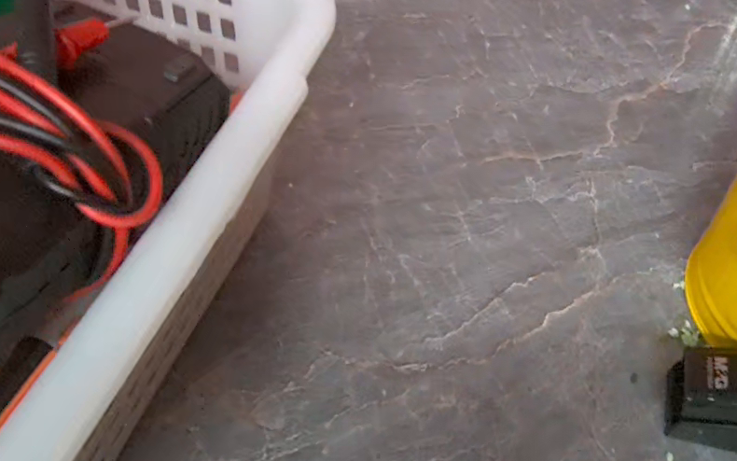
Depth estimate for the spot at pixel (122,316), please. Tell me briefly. The depth is 0.175 meters.
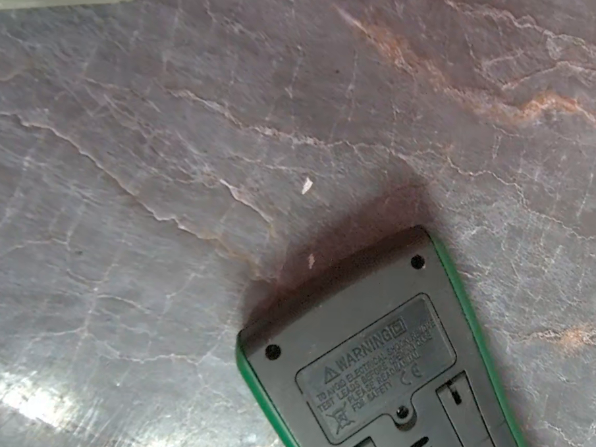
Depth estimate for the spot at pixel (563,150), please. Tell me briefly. The depth is 0.194 meters.
